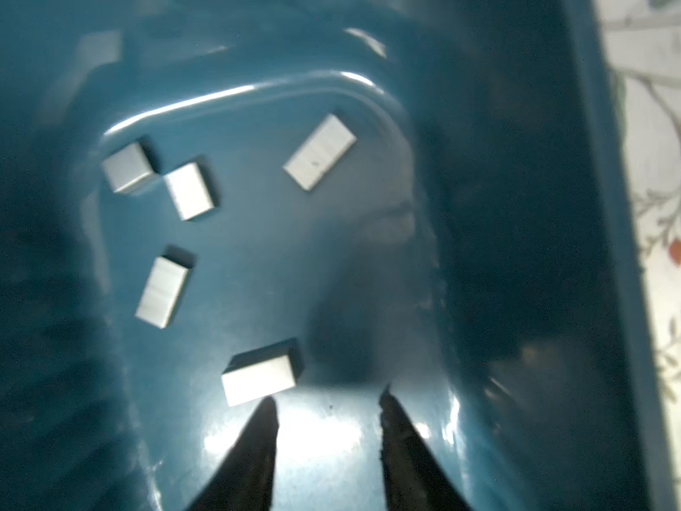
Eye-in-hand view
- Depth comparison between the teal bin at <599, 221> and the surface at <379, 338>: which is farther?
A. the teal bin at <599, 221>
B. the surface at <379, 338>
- B.
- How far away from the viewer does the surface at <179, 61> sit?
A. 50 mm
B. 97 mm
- B.
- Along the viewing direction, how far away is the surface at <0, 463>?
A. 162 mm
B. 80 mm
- B.
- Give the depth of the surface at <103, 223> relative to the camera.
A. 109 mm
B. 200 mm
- A.
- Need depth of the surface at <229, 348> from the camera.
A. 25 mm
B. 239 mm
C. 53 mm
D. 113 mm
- D.
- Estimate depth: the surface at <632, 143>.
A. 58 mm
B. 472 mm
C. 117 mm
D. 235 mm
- C.
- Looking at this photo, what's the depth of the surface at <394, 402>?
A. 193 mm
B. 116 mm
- B.
